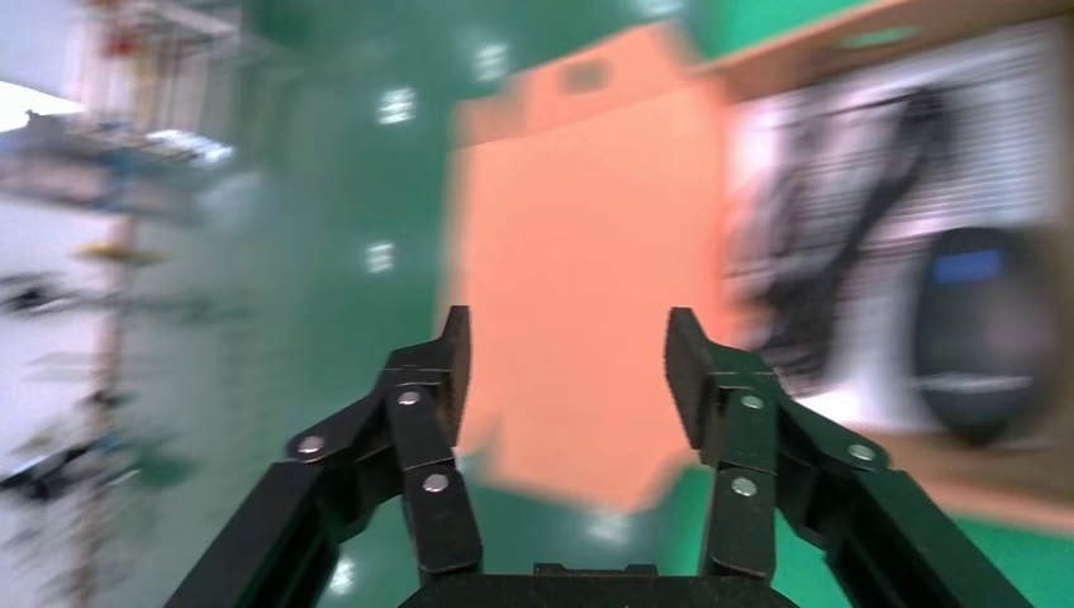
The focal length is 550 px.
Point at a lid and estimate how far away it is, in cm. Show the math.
Pixel: (570, 290)
Opposite edges: (582, 51), (602, 507)
Span in pixels = √((602 − 582)² + (507 − 51)²) = 456 px
Real span ≈ 37.4 cm
Depth = focal length × real span ÷ span in pixels = 550 × 37.4 ÷ 456 = 45.1 cm
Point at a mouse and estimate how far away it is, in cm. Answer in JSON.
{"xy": [982, 331], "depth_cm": 27.0}
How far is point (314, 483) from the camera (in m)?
0.094
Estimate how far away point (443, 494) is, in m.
0.091
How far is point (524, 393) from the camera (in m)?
0.493
